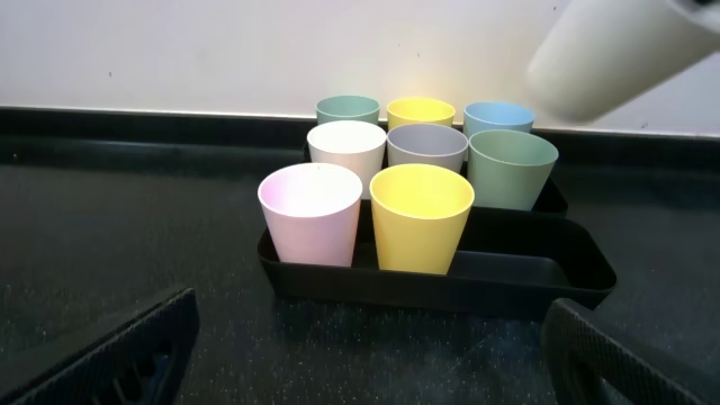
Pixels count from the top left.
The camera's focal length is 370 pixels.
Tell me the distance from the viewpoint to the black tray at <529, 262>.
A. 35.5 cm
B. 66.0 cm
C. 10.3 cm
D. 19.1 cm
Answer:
A. 35.5 cm
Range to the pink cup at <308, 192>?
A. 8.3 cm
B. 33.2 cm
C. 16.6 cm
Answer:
B. 33.2 cm
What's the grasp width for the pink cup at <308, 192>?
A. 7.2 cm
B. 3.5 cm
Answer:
A. 7.2 cm
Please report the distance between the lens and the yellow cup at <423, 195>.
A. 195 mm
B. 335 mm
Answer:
B. 335 mm
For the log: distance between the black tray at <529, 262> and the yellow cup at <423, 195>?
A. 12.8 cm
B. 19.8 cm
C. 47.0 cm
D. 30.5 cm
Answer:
A. 12.8 cm
